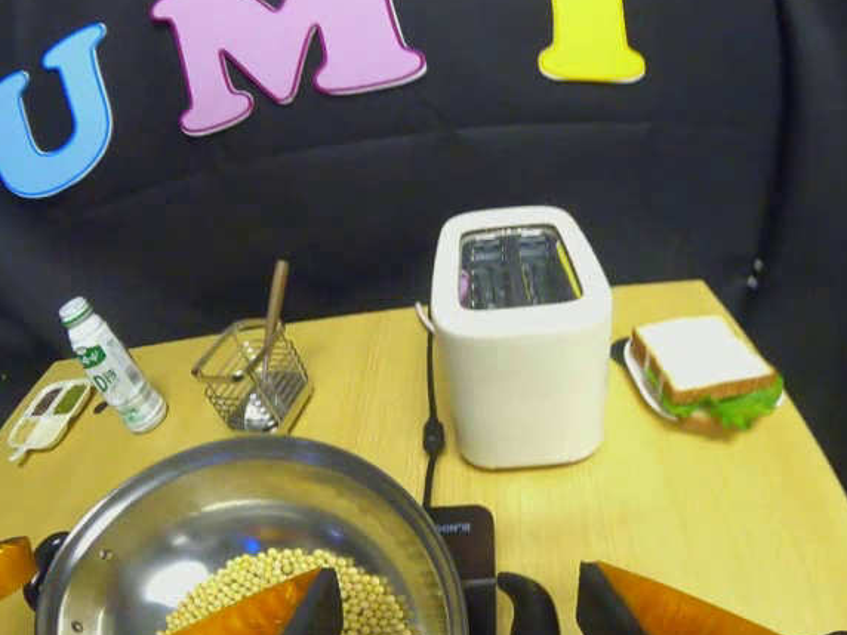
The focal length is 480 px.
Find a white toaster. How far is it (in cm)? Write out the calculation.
Pixel: (519, 286)
Opposite edges: (437, 343), (610, 330)
Span in pixels = √((610 − 437)² + (343 − 330)²) = 173 px
Real span ≈ 11.3 cm
Depth = focal length × real span / span in pixels = 480 × 11.3 / 173 = 31.4 cm
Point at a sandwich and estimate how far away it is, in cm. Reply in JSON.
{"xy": [696, 360], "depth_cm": 38.3}
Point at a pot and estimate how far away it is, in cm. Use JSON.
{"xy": [255, 493], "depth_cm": 29.6}
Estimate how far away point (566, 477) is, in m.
0.379
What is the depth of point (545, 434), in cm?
35.7
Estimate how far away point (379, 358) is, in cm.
56.7
